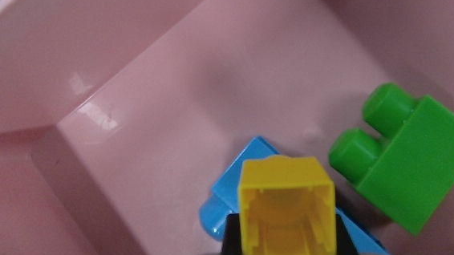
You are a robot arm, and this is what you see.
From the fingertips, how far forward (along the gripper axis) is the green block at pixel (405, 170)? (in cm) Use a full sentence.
Along the tool axis, the green block at pixel (405, 170) sits beyond the tool tip by 4.3cm.
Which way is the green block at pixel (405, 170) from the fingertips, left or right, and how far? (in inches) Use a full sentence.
Laterally, the green block at pixel (405, 170) lies away from the gripper tips by 2.6in to the right.
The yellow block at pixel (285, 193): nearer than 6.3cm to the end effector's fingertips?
yes
